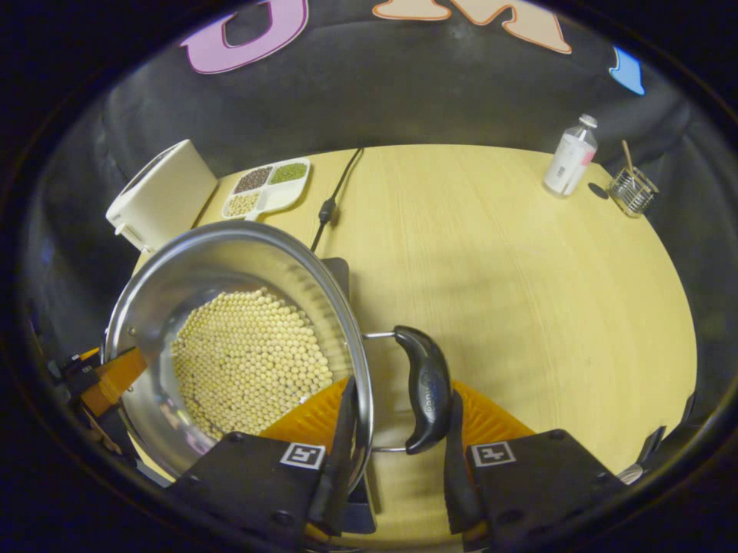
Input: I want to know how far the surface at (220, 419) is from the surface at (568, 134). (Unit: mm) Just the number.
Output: 595
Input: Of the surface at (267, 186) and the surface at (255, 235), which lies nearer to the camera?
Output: surface at (255, 235)
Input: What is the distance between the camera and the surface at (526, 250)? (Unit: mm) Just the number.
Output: 247
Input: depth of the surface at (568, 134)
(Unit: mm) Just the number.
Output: 218
